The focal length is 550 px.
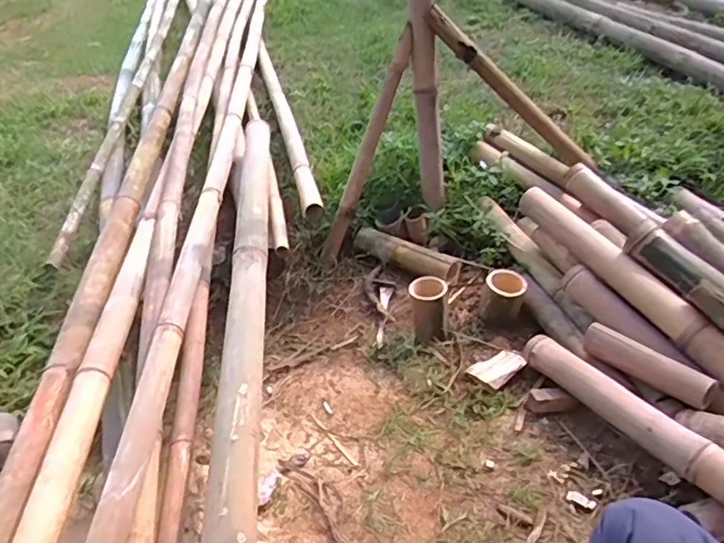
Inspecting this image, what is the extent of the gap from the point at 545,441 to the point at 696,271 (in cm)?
38.4

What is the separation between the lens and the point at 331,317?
1.27 m

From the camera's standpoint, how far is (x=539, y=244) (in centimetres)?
120.1

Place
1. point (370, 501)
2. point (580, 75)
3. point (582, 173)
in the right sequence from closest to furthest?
point (370, 501) < point (582, 173) < point (580, 75)

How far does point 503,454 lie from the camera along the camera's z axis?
928 millimetres

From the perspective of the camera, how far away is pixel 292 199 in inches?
61.29

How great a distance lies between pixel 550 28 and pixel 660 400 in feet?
5.75

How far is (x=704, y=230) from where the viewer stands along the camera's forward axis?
99.5 cm

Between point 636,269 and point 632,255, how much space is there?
2.6 cm

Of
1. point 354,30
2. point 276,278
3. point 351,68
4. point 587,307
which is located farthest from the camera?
point 354,30

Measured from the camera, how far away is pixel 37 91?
7.429 ft

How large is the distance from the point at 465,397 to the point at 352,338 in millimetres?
281

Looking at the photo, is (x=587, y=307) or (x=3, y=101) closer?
(x=587, y=307)

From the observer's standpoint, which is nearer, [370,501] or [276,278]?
[370,501]

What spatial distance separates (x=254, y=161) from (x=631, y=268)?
96.4 cm

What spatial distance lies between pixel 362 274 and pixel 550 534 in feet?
2.42

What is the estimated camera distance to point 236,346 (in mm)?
885

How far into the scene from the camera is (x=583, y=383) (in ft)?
3.05

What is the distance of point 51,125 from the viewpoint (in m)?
2.04

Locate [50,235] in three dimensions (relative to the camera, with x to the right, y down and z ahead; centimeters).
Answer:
(-85.9, -9.8, 156.1)

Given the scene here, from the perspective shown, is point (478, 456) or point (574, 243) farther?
point (574, 243)

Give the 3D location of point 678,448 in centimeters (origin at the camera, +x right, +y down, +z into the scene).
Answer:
(45.8, 25.6, 77.2)

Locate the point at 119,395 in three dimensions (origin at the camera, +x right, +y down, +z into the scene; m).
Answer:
(-0.449, 0.232, 1.032)
